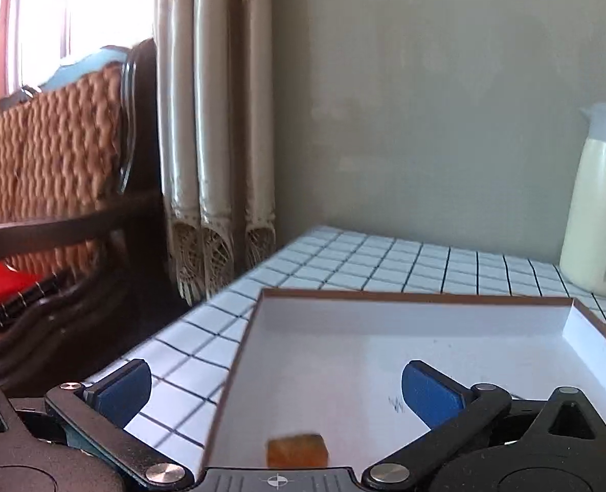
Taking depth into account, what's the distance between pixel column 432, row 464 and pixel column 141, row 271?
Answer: 0.719 meters
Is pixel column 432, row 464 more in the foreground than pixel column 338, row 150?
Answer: yes
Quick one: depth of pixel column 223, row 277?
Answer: 0.659 meters
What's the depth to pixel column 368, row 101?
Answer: 0.613 meters
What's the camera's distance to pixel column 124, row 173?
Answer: 0.673 meters
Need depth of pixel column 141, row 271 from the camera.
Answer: 0.696 meters
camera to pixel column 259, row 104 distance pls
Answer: 0.614 meters
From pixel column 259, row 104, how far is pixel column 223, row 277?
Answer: 0.305 meters
